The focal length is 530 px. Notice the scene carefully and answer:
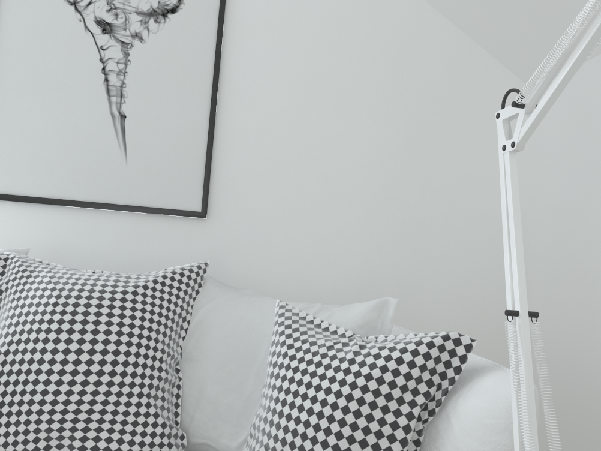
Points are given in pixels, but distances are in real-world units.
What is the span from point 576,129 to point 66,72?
1.64 m

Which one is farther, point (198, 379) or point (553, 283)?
point (553, 283)

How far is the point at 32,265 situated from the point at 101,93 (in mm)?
659

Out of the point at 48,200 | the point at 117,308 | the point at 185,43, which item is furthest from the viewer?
the point at 185,43

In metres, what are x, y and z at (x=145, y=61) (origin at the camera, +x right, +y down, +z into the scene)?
(-0.51, -0.54, 1.74)

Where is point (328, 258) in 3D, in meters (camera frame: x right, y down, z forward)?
(0.10, 0.11, 1.81)

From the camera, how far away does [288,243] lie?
5.88ft

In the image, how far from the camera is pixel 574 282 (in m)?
1.66

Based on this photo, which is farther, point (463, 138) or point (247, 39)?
point (463, 138)

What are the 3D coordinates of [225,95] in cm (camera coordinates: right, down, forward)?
(-25, -44, 178)

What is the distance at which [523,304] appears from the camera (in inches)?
20.4

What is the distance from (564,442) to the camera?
1.64 metres

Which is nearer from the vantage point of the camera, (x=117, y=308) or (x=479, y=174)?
(x=117, y=308)

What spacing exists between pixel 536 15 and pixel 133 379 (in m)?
1.56

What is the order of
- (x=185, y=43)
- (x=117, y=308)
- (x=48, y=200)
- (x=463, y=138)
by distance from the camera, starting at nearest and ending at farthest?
(x=117, y=308), (x=48, y=200), (x=185, y=43), (x=463, y=138)

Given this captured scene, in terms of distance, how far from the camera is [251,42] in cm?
181

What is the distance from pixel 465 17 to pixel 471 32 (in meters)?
0.07

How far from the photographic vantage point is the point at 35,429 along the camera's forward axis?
1.06 metres

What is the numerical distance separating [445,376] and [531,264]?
114cm

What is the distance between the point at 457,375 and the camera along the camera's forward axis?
901mm

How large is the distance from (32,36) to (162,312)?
105 centimetres

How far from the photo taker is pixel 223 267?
175 cm

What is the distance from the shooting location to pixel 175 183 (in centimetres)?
173
